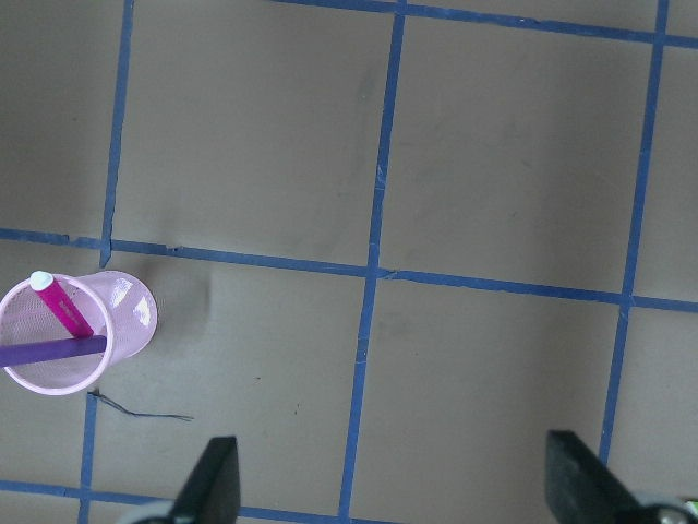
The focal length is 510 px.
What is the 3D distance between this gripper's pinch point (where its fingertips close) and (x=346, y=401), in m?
0.32

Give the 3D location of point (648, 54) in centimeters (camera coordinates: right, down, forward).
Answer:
(27.0, -18.9, 45.9)

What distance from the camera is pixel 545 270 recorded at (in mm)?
469

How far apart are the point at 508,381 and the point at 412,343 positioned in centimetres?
9.7

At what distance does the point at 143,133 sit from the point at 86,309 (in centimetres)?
16.4

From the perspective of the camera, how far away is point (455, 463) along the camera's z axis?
1.571 feet

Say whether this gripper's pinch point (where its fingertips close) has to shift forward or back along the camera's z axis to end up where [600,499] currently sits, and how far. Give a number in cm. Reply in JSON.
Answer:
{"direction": "back", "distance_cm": 4.7}

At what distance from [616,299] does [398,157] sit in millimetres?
242

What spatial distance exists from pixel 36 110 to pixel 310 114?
0.25 meters

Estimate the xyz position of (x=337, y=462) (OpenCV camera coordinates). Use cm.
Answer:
(-1.3, 18.9, 47.9)

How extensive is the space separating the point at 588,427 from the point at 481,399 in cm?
10.5

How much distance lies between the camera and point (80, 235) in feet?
1.53

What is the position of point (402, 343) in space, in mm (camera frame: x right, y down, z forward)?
(48, 76, 473)

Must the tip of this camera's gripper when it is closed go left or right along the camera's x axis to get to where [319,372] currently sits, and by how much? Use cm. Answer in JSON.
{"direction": "left", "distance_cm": 4.2}

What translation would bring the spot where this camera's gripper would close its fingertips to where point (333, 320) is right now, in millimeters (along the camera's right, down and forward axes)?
(-29, -3, 312)

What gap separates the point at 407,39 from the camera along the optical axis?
1.504 ft

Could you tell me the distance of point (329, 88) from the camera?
0.46 meters

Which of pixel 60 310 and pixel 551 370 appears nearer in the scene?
pixel 60 310

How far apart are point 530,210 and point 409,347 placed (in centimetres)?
16.9

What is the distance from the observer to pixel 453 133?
463 millimetres

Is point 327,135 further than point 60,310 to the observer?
Yes

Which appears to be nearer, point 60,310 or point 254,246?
point 60,310

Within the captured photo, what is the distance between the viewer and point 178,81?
46.0cm

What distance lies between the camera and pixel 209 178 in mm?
465

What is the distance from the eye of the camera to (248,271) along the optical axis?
46.9cm
